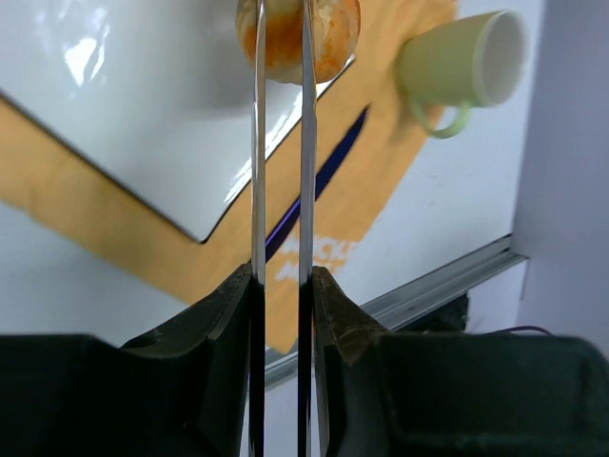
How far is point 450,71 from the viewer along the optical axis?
33.9 centimetres

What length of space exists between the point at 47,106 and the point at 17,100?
0.01 m

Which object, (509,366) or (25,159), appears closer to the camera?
(509,366)

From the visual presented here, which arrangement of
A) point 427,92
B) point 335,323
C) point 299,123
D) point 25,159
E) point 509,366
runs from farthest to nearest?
point 427,92 → point 299,123 → point 25,159 → point 335,323 → point 509,366

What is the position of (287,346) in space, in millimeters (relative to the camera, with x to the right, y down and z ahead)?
(-10, 126, 413)

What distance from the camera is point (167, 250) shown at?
30.6 cm

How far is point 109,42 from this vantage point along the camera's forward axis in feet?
0.78

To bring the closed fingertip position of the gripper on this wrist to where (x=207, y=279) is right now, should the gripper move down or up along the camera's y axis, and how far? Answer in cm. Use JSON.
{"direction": "down", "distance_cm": 2.6}

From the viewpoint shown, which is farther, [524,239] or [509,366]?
[524,239]

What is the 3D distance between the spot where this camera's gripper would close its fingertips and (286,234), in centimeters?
22.3

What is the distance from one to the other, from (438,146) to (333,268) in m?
0.21

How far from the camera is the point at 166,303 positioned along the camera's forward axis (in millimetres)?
320

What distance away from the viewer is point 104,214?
27.1 centimetres

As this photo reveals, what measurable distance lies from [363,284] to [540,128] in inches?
16.54

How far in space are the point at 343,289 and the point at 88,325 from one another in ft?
0.88

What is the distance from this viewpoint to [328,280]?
0.13 m

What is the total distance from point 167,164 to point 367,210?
0.23 meters

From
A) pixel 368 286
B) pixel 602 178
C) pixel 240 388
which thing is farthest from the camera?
pixel 602 178

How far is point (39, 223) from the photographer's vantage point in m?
0.25

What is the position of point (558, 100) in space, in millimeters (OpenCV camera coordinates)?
(416, -210, 589)

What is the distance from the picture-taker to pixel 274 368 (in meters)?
0.41

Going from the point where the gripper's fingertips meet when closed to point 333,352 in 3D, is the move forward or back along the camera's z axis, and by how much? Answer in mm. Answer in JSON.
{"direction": "back", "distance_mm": 84}

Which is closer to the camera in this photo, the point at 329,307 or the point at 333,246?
the point at 329,307

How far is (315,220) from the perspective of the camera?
0.39 metres

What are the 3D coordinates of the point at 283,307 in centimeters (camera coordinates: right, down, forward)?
(-1.5, 8.0, 39.6)

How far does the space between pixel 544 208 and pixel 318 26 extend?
0.63 m

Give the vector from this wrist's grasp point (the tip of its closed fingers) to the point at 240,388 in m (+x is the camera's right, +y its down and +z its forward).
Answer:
(-0.011, 0.029, -0.041)
